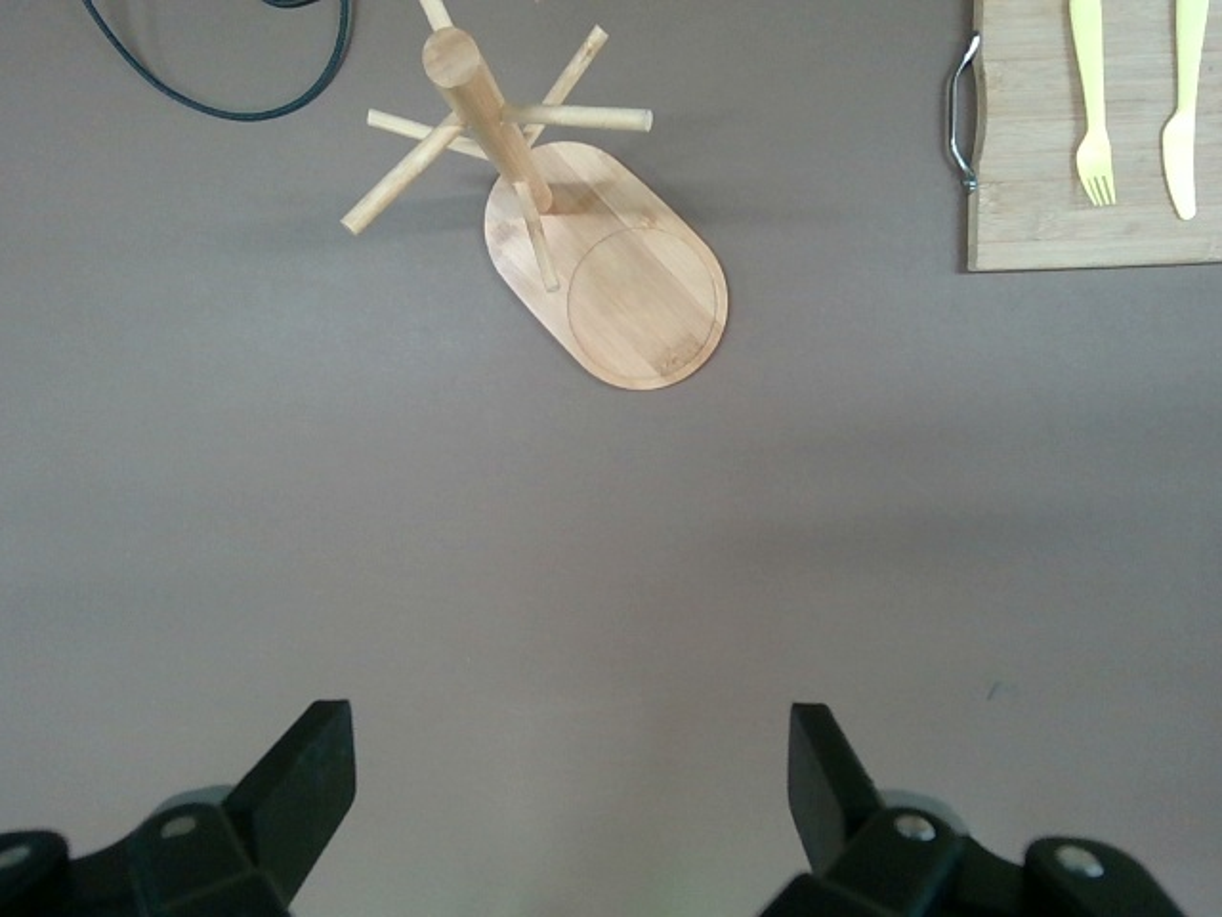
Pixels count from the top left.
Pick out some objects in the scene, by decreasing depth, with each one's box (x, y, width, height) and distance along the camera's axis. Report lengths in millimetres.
- wooden tray: [485, 141, 242, 249], 596 mm
- wooden mug tree: [344, 0, 383, 390], 593 mm
- wooden tray: [968, 0, 254, 271], 576 mm
- yellow fork: [1069, 0, 46, 206], 568 mm
- yellow knife: [1163, 0, 46, 220], 564 mm

